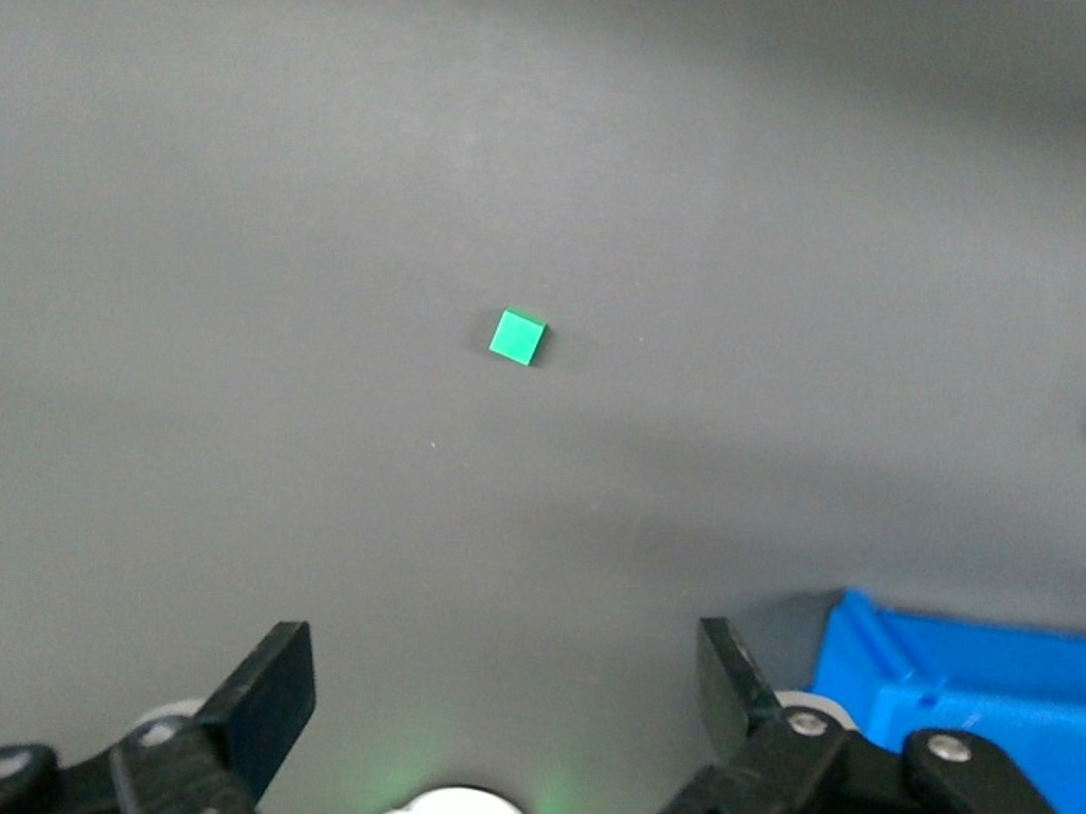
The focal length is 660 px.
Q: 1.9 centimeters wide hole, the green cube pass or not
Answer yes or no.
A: no
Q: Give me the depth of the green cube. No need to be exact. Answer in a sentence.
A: In camera coordinates, the green cube has a depth of 56 centimeters.
